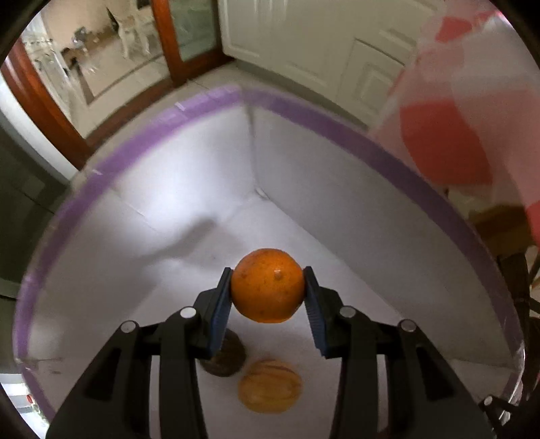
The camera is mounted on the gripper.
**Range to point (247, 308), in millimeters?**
Point (247, 308) sits about 97 mm away.

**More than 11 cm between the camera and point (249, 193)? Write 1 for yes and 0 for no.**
1

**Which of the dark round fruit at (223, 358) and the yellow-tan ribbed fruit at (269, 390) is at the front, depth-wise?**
Closer: the yellow-tan ribbed fruit

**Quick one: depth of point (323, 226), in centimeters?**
Depth: 16.1 cm.

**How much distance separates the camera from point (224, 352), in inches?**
Around 5.2 in.

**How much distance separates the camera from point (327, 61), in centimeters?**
It's roughly 60.5 cm from the lens.

